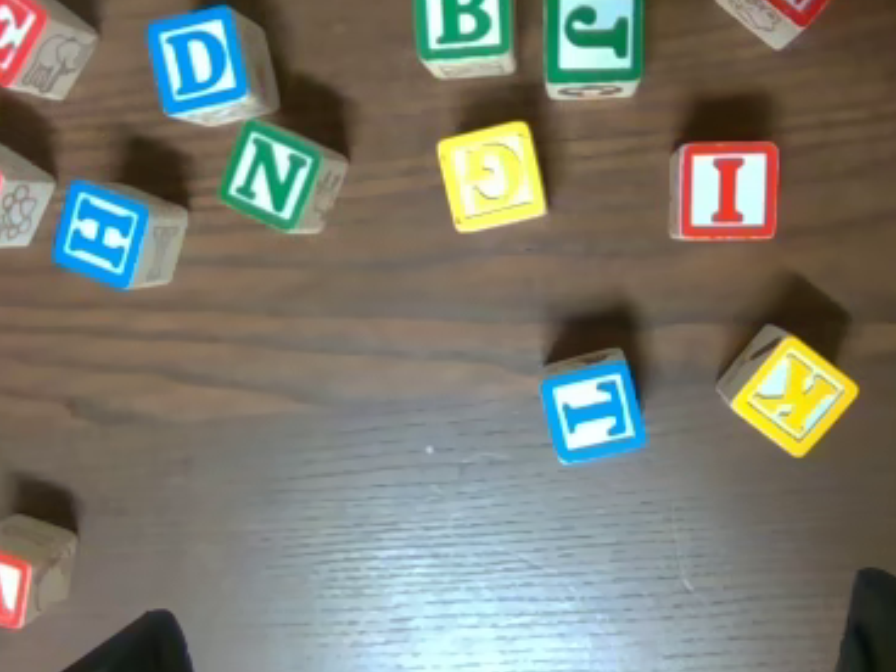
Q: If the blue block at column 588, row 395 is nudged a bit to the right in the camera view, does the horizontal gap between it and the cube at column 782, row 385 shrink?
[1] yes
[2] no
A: 1
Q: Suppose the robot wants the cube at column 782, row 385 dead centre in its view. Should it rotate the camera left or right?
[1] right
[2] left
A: 1
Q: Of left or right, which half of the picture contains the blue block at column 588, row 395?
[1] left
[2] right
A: 2
